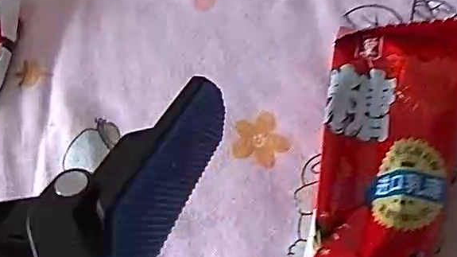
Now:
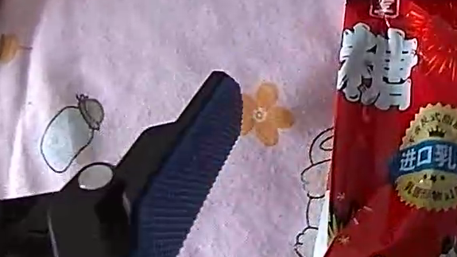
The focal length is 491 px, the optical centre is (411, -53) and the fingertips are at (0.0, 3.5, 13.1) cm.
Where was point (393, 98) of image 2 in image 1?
[373, 131]
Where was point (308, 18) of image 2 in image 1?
[303, 56]
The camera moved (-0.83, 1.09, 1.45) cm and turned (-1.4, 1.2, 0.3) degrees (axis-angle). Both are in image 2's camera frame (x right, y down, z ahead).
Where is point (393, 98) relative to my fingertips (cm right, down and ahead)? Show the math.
Same point in image 1: (373, 131)
Lens distortion: too large to triangulate
Estimated depth ≈ 10.7 cm
Right of the camera = (x − centre x) × depth ÷ focal length = (393 − 411) × 10.7 ÷ 491 = -0.4 cm
Down from the camera = (y − centre y) × depth ÷ focal length = (98 − (-53)) × 10.7 ÷ 491 = 3.3 cm
Offset = (right, down, depth) − fingertips = (-0.4, 3.3, 10.7) − (0.0, 3.5, 13.1) = (-0.4, -0.2, -2.4) cm
Between the fingers? yes
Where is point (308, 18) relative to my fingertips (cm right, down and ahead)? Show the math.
Same point in image 1: (303, 56)
Lens distortion: too large to triangulate
Estimated depth ≈ 14.2 cm
Right of the camera = (x − centre x) × depth ÷ focal length = (308 − 411) × 14.2 ÷ 491 = -3.0 cm
Down from the camera = (y − centre y) × depth ÷ focal length = (18 − (-53)) × 14.2 ÷ 491 = 2.1 cm
Offset = (right, down, depth) − fingertips = (-3.0, 2.1, 14.2) − (0.0, 3.5, 13.1) = (-3.0, -1.4, 1.1) cm
Between the fingers? no
